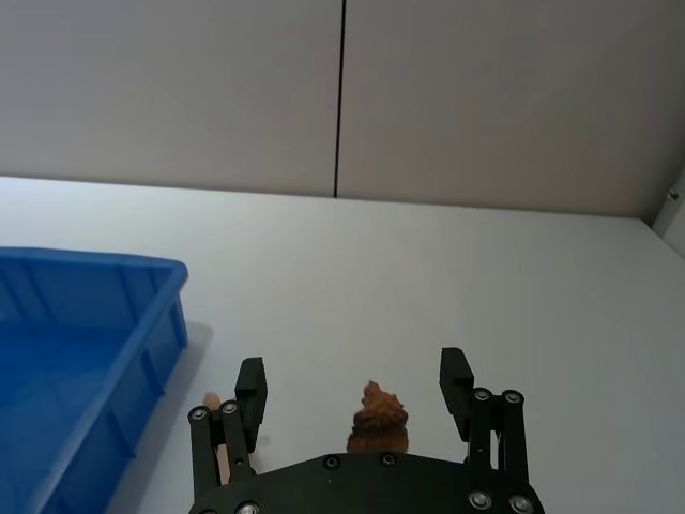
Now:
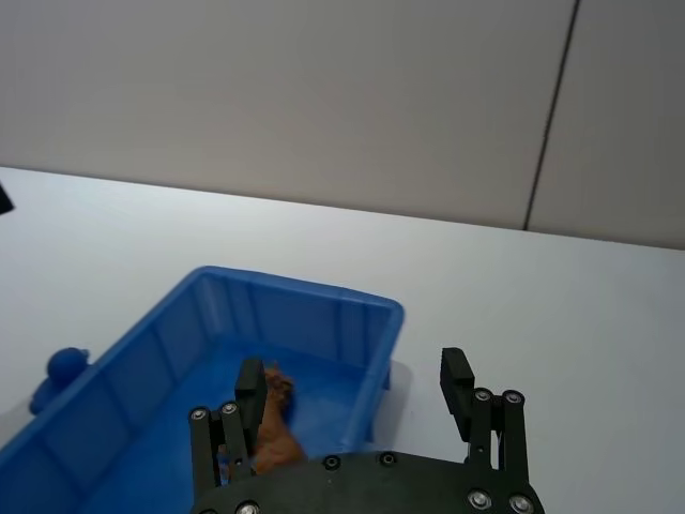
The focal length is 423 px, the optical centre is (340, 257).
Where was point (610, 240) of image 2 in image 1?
[402, 202]
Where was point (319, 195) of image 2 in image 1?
[133, 174]
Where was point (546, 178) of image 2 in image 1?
[343, 149]
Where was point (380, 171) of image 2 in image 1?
[192, 148]
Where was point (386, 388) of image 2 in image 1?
[184, 346]
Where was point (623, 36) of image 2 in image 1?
[383, 23]
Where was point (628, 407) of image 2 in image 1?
[394, 333]
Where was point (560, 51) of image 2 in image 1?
[336, 33]
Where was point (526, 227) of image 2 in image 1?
[335, 194]
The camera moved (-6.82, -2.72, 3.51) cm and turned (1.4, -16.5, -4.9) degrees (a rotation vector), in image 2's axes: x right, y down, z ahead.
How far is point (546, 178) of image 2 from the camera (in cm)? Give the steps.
Match in image 1: (343, 149)
Lens distortion: small
With the camera's turn undone = (343, 149) rotated by (-1.4, 16.5, 4.9) degrees = (477, 161)
Disparity in x = 477 - 546 = -69 px
Pixels from centre = 477 - 340 = 137 px
Depth = (focal length * move right - pixels from centre * move ahead) / disparity = (423 * (-6.82) - 137 * 3.51) / (-69) = (-2884.86 - 480.87) / (-69) = -3365.73 / (-69) = 48.8 cm
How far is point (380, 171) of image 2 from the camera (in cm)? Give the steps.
Match in image 1: (192, 148)
Lens distortion: small
With the camera's turn undone = (192, 148) rotated by (-1.4, 16.5, 4.9) degrees = (328, 158)
Disparity in x = 328 - 380 = -52 px
Pixels from centre = 328 - 340 = -12 px
Depth = (focal length * move right - pixels from centre * move ahead) / disparity = (423 * (-6.82) - (-12) * 3.51) / (-52) = (-2884.86 - (-42.12)) / (-52) = -2842.74 / (-52) = 54.7 cm
